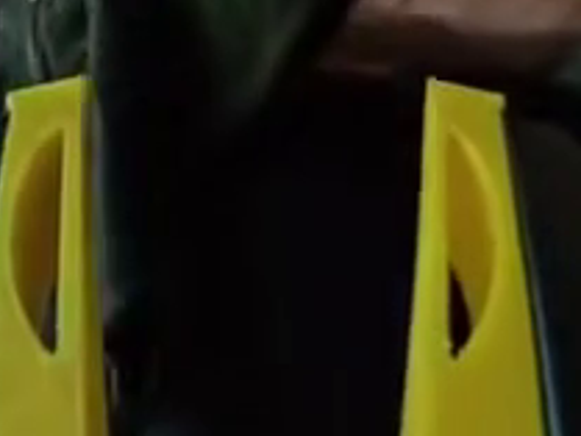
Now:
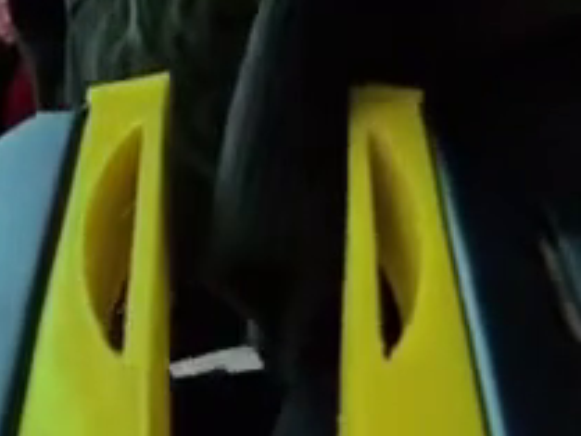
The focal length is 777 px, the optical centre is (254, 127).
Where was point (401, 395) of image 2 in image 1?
moved
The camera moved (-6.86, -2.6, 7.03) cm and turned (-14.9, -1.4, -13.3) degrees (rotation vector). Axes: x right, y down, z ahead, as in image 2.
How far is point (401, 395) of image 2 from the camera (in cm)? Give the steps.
In image 1: it moved, so can't triangulate
Depth ≈ 7.2 cm
